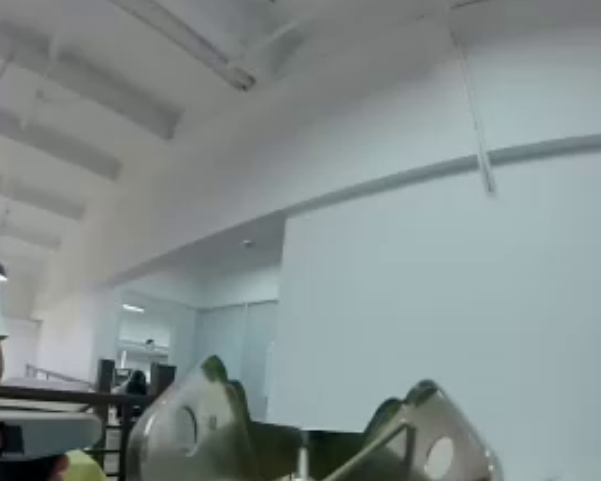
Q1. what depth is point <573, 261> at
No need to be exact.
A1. 940 mm

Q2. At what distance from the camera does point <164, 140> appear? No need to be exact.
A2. 3385 mm

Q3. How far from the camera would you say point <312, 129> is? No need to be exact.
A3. 1973 mm

